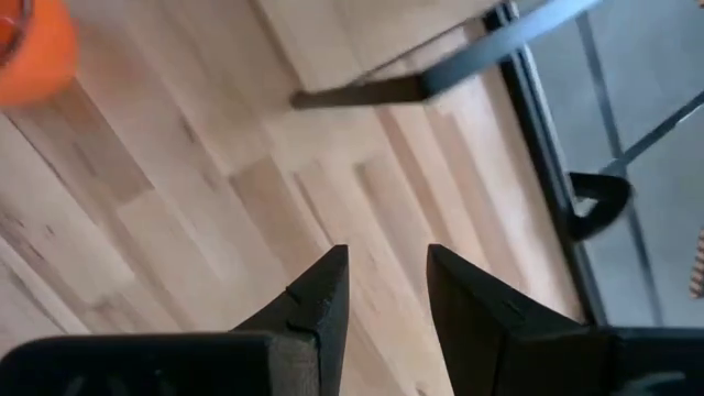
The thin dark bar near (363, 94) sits 16.0 cm from the camera.
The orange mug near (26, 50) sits 14.2 cm from the camera.
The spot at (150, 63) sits 23.9 cm from the camera.
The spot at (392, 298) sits 33.7 cm from the camera.
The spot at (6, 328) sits 22.8 cm from the camera.
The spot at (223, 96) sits 26.0 cm from the camera.
